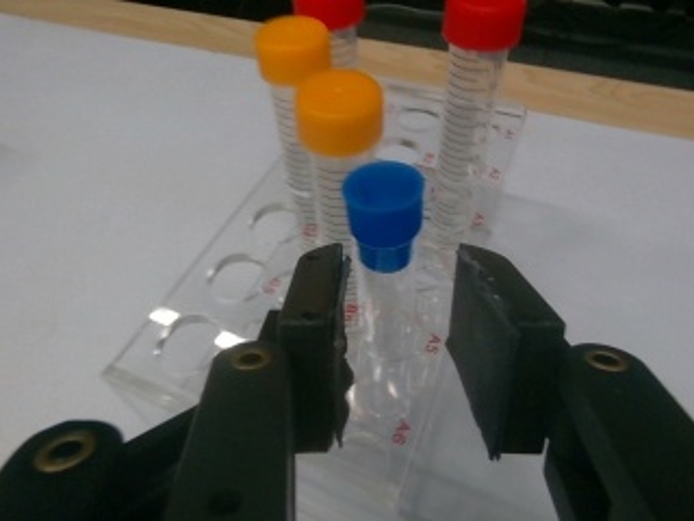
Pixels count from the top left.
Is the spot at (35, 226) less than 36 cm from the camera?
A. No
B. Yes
B. Yes

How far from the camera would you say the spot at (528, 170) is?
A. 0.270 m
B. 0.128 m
A. 0.270 m

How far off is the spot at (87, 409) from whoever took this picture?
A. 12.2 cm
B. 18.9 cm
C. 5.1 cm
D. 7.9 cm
B. 18.9 cm

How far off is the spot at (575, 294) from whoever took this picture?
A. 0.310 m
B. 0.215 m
B. 0.215 m

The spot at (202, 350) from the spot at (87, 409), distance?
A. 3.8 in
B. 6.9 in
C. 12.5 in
A. 3.8 in

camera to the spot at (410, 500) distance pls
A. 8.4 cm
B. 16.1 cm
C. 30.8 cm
B. 16.1 cm

